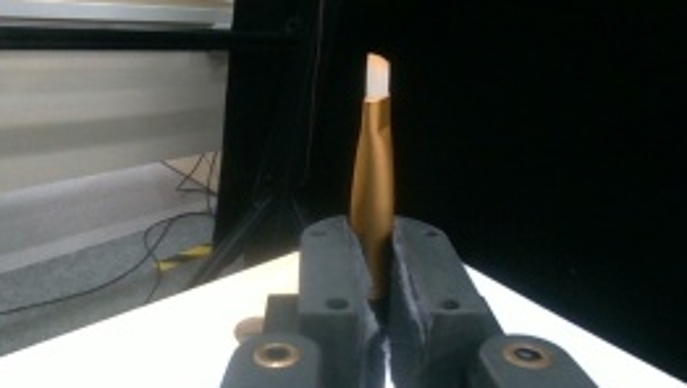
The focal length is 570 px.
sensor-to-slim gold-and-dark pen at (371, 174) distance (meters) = 0.11
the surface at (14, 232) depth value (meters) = 1.62
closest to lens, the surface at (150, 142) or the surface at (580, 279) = surface at (580, 279)
